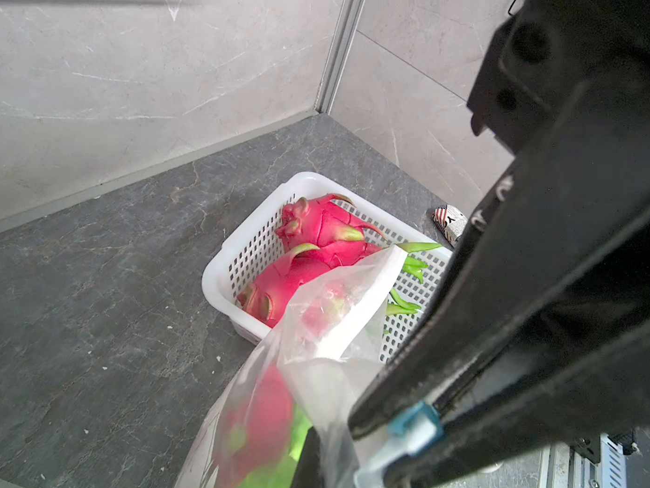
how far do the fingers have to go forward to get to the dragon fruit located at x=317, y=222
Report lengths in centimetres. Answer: 31.3
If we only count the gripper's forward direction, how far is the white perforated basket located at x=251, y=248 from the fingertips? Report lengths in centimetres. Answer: 27.8
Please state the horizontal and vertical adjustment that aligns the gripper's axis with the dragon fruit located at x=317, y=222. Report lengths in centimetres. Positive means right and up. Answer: -1.2, -4.3
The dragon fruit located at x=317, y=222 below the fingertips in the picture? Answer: no
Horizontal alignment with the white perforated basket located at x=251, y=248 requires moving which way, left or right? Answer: left
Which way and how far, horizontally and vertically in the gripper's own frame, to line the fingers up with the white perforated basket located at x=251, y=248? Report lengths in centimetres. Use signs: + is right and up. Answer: -8.9, -5.9
